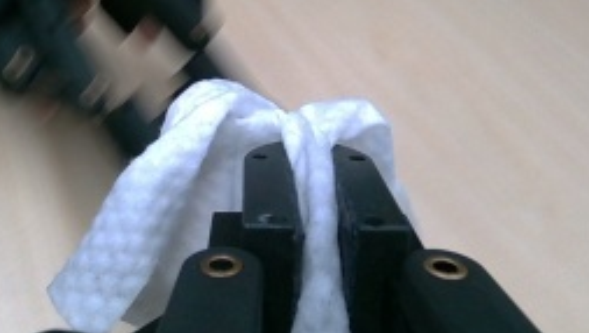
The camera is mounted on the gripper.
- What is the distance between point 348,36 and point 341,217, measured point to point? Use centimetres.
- 25.2 centimetres.
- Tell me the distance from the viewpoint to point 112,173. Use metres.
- 0.211 metres.
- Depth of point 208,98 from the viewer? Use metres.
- 0.085 metres.
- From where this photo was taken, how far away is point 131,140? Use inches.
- 6.2 inches.
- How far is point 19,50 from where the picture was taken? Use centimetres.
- 14.0 centimetres.
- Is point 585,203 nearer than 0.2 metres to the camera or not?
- Nope.
